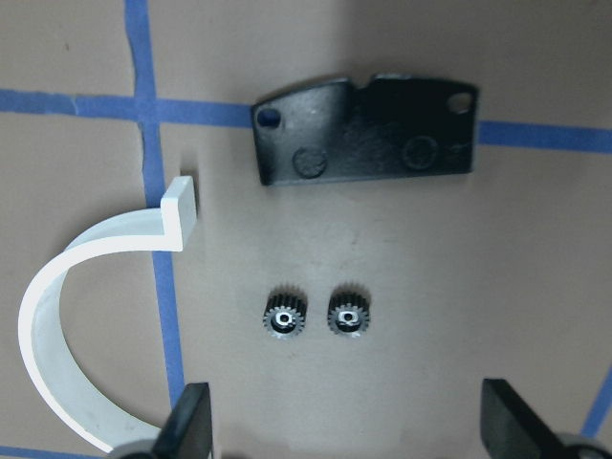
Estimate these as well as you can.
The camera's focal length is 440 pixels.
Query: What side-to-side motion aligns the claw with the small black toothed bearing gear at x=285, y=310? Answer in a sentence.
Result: The lateral move that lines the hand up with the small black toothed bearing gear at x=285, y=310 is 24 millimetres to the left.
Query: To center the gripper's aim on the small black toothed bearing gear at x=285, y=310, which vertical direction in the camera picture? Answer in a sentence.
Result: In this camera frame, the fingers aim at the small black toothed bearing gear at x=285, y=310 once they move up.
